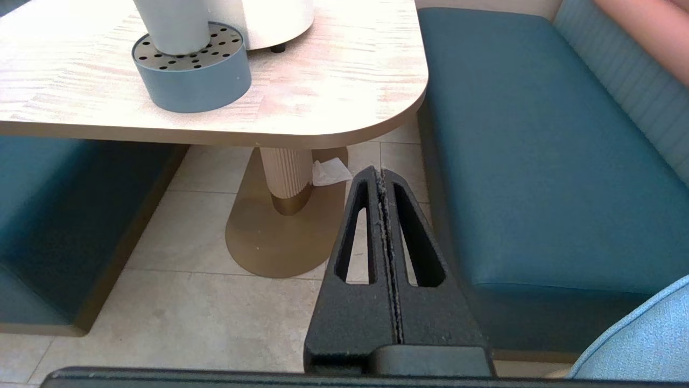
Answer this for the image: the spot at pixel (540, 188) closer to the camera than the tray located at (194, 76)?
Nope
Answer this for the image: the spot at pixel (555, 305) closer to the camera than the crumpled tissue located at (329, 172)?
Yep
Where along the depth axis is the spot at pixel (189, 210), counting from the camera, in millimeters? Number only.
1176
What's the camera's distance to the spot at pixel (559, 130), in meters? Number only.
0.791
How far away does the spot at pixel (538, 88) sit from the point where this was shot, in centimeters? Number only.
91.5
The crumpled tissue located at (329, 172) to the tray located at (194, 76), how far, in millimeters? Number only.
905
